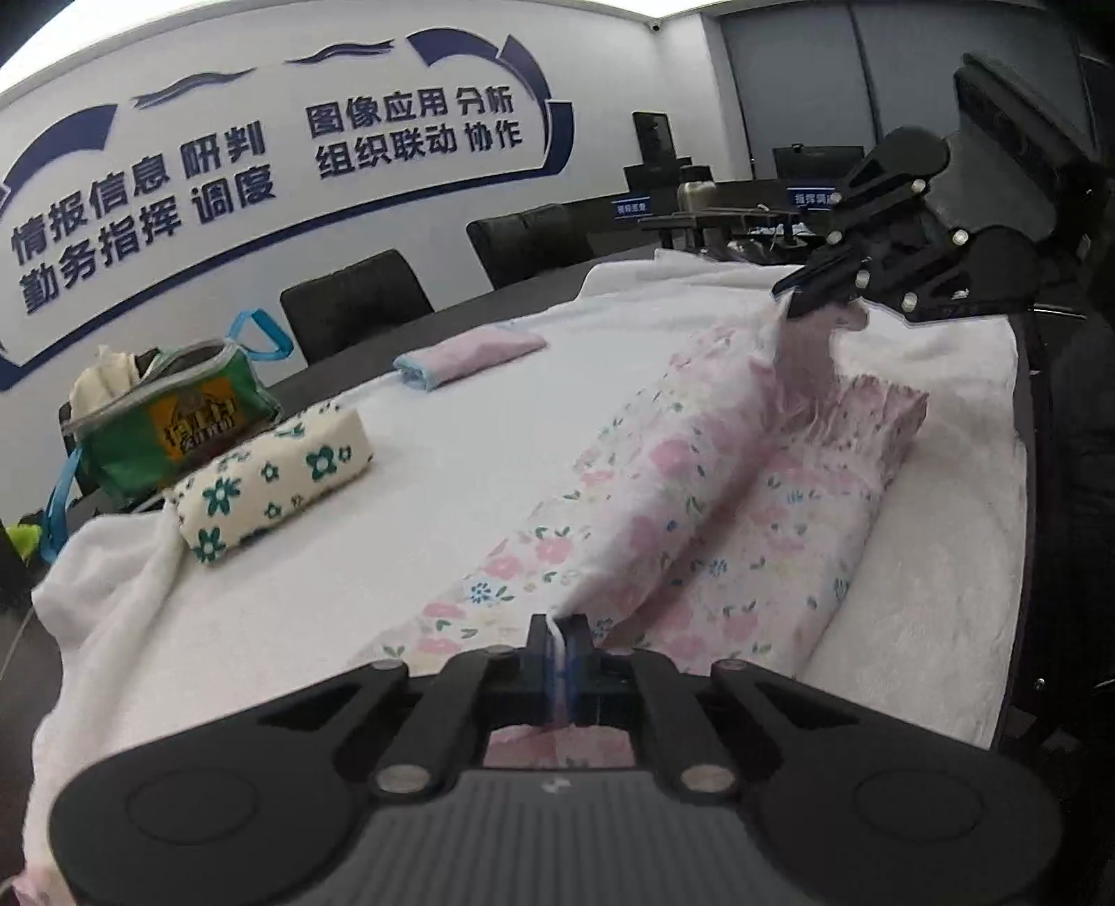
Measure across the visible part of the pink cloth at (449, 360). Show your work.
Actual span ≈ 16.8 cm
Opposite edges: (403, 377), (527, 332)
Apparent span = √((527 − 403)² + (377 − 332)²) = 132 px
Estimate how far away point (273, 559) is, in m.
0.335
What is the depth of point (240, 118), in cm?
165.6
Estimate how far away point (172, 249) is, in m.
1.710
